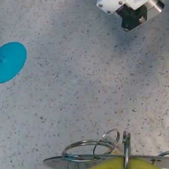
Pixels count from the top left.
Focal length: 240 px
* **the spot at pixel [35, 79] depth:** 35.8 centimeters.
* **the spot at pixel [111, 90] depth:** 29.2 centimeters.
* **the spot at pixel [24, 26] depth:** 42.4 centimeters.
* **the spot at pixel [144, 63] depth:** 28.7 centimeters.
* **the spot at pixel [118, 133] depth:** 25.7 centimeters.
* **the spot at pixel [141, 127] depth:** 25.5 centimeters.
